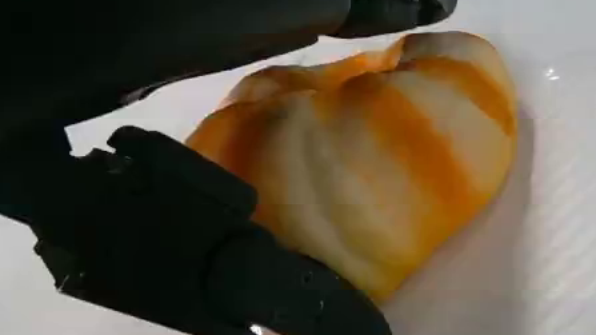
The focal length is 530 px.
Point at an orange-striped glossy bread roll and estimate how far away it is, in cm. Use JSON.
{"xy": [371, 154], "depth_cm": 12.9}
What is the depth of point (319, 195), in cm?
12.5
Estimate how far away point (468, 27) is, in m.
0.22
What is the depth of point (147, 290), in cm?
9.0
